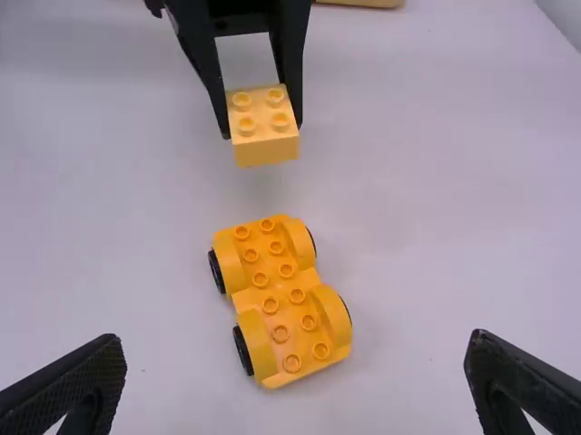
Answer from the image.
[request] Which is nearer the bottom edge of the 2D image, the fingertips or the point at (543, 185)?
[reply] The fingertips are closer to the bottom edge than the point at (543, 185).
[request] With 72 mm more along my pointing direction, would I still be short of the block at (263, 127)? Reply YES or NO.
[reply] YES
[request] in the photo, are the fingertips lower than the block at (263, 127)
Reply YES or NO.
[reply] YES.
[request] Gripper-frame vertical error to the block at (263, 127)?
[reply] It's 39 mm up.
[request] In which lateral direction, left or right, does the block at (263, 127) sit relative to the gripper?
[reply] Looks like left.
